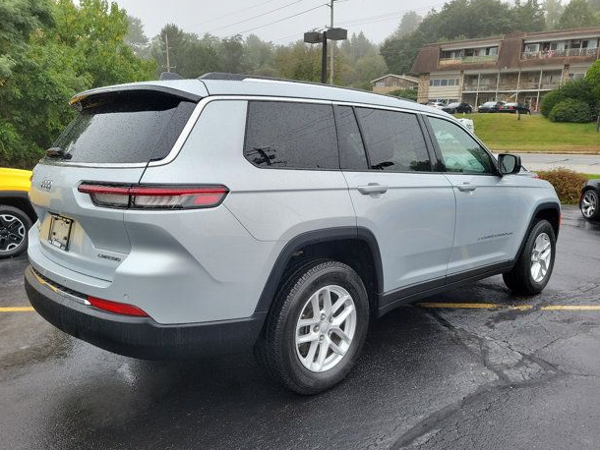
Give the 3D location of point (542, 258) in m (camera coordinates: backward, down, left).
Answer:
(-4.94, 0.35, -2.51)

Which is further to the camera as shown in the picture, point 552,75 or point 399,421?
point 552,75

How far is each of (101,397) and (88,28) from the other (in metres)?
19.6

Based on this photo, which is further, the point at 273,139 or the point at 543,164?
the point at 543,164

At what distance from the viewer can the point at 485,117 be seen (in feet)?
143

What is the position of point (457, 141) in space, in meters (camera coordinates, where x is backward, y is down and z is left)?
(-4.04, -0.71, -1.34)

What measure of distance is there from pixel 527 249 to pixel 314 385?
9.44ft

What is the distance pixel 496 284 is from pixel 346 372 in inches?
118

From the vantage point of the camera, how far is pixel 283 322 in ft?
8.50

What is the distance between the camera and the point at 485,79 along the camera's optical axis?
66.8 meters

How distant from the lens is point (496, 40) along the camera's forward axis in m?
65.0

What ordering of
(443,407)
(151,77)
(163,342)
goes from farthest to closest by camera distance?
(151,77) → (443,407) → (163,342)

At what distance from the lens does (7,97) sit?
1130 cm

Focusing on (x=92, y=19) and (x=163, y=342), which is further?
(x=92, y=19)

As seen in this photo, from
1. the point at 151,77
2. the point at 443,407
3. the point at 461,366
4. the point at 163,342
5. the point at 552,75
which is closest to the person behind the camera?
the point at 163,342

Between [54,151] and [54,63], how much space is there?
1081 centimetres

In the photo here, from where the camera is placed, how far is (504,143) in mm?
31865

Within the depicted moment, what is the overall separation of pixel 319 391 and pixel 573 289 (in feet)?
12.0

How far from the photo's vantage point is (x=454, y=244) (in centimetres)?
374

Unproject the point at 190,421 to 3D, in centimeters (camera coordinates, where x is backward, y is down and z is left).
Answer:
(-263, 110, 61)

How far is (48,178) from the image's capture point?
2.78m

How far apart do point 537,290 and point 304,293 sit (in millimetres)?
3292

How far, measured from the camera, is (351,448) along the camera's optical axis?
2411 mm
